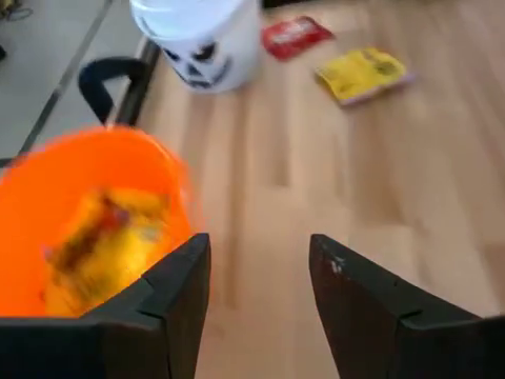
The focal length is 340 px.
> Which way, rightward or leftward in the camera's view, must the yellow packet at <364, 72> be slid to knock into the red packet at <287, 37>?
leftward
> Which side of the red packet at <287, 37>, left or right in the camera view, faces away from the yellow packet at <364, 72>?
left
